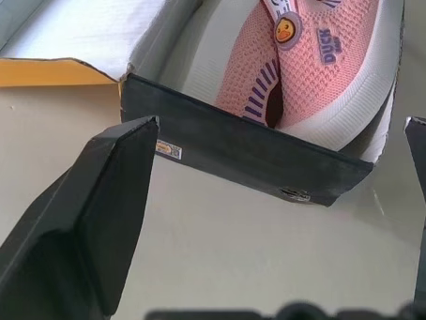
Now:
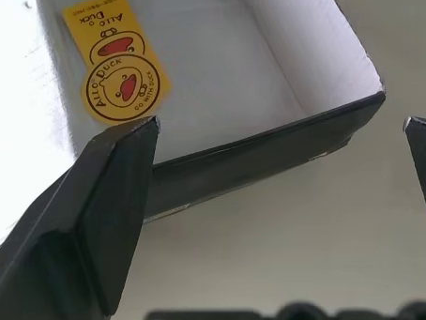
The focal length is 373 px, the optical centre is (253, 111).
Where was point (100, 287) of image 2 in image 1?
on the gripper
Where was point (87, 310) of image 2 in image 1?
on the gripper
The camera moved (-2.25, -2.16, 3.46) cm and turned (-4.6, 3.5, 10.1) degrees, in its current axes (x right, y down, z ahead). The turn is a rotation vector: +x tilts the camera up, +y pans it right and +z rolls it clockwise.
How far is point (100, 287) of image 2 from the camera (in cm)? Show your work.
Same point in image 1: it moves with the camera, so can't triangulate
Depth ~ 6.6 cm
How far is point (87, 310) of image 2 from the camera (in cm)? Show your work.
Same point in image 1: it moves with the camera, so can't triangulate
Depth ~ 6.7 cm
